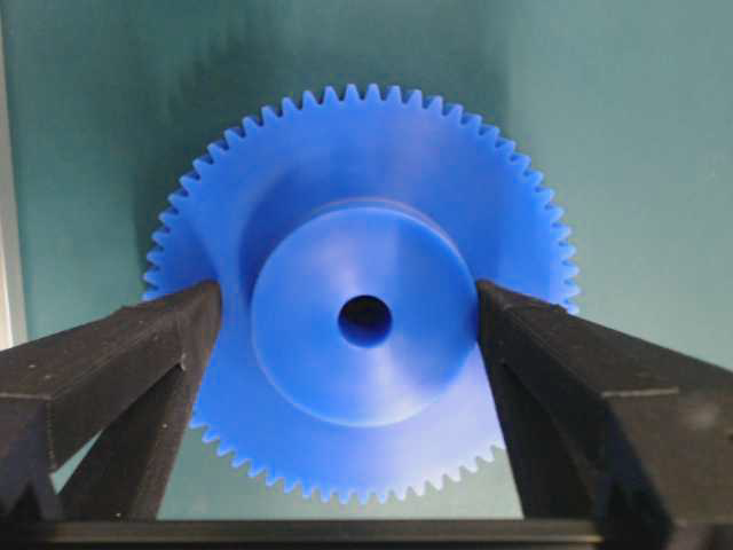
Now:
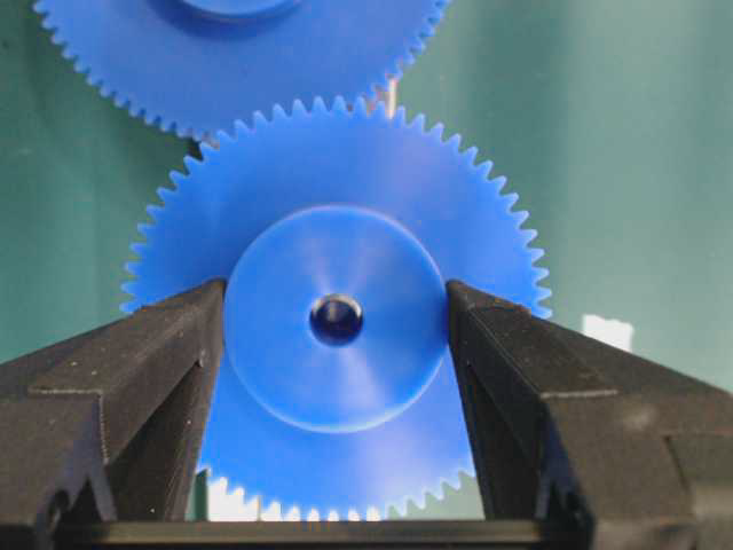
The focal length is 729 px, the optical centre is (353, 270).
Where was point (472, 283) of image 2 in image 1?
moved
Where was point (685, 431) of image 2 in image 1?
on the gripper
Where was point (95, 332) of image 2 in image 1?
on the gripper
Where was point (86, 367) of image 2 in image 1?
on the gripper
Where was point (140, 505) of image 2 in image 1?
on the gripper
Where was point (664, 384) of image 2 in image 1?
on the gripper
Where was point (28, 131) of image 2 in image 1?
out of view
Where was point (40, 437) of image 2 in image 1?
on the gripper
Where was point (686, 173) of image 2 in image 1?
out of view
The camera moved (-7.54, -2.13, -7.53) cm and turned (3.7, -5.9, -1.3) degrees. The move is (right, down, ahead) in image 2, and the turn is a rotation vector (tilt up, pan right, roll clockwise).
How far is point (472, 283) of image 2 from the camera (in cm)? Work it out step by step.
In image 1: it moved, so can't triangulate
Depth ~ 15.9 cm
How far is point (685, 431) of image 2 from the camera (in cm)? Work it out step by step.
In image 1: it moves with the camera, so can't triangulate
Depth ~ 7.8 cm
